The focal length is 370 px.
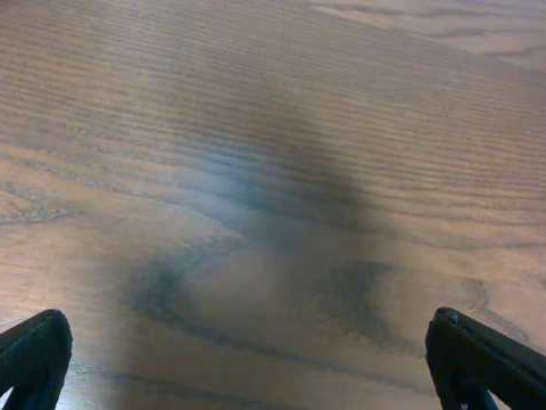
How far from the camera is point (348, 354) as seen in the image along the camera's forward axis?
6.96 inches

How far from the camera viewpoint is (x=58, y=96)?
0.18 m

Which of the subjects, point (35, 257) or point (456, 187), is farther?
point (456, 187)

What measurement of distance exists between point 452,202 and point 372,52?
4.53 inches

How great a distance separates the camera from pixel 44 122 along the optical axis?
0.18m

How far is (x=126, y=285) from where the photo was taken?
0.16 m

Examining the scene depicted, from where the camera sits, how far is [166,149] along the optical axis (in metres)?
0.19

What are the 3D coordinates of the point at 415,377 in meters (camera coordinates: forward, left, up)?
(0.182, -0.068, -0.083)

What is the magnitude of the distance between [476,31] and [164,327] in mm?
318

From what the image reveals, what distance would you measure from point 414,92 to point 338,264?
0.457 feet

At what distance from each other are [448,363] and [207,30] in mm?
219

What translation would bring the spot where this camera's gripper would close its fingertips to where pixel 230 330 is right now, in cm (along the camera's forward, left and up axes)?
(7.1, 1.2, -2.2)

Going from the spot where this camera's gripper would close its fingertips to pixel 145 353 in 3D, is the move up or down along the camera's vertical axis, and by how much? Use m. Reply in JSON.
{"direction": "down", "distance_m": 0.028}

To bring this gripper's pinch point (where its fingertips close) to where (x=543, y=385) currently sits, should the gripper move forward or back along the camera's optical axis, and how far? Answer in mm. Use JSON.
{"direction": "back", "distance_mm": 31}

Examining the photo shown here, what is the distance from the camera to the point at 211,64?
21.9cm

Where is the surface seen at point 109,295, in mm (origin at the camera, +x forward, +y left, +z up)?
(156, 72, -40)

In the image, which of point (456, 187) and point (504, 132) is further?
point (504, 132)

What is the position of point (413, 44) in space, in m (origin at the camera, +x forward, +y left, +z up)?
(0.276, -0.102, 0.117)

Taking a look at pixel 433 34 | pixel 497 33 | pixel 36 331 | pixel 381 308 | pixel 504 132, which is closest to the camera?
pixel 36 331

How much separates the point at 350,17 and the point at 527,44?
157 mm

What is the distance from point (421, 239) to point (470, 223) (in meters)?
0.04

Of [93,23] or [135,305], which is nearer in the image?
[135,305]

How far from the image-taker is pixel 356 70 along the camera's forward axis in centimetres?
25.1

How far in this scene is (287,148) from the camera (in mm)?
211

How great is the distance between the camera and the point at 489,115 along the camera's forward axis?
0.882 feet

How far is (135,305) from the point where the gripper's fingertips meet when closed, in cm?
8.3

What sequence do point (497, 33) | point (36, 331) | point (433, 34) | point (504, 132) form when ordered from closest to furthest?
1. point (36, 331)
2. point (504, 132)
3. point (433, 34)
4. point (497, 33)
